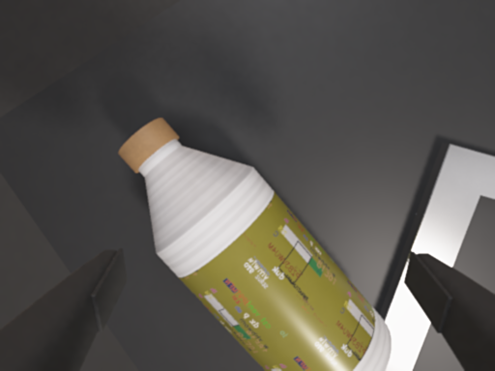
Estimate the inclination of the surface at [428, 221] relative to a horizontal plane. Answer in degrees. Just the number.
1
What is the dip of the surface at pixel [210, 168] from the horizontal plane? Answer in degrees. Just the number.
58
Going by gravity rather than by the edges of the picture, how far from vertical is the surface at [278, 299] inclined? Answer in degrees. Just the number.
79
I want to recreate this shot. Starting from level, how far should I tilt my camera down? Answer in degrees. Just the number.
81
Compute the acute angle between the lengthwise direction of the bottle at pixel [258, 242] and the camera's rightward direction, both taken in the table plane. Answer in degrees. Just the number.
50
